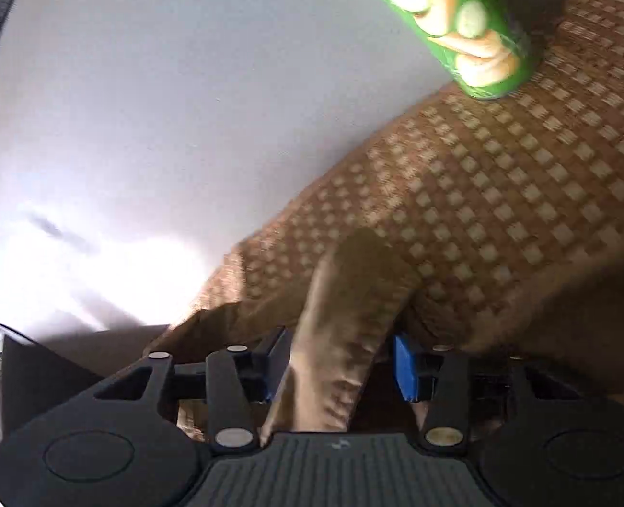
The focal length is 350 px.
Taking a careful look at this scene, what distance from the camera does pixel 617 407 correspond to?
48 mm

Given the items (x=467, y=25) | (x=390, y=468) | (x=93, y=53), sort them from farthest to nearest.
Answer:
(x=93, y=53), (x=467, y=25), (x=390, y=468)

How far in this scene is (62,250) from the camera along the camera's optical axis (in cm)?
32.4

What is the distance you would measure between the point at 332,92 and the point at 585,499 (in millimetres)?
251

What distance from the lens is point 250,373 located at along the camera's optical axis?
9.4 centimetres

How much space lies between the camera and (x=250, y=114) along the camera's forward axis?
0.240 metres

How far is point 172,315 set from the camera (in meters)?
0.427

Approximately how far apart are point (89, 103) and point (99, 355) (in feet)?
1.413

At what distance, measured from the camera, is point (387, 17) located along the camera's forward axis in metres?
0.187

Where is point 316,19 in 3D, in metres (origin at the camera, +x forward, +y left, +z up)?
(0.189, -0.001, 0.148)

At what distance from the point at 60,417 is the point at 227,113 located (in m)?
0.229

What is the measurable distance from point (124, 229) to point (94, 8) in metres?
0.209

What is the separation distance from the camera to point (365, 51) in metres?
0.207

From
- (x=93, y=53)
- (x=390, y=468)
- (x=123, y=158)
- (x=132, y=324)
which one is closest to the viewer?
(x=390, y=468)

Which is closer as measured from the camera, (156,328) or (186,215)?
(186,215)

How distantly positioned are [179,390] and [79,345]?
1.702ft

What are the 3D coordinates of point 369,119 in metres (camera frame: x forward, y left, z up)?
(0.245, -0.042, 0.099)

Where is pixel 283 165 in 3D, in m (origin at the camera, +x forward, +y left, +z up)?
(0.275, 0.023, 0.070)

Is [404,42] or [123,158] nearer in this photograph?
[404,42]

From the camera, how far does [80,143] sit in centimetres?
23.8

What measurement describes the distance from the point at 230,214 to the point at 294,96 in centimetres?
12.4

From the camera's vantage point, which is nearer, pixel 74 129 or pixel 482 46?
pixel 482 46

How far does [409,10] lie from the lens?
0.151 m
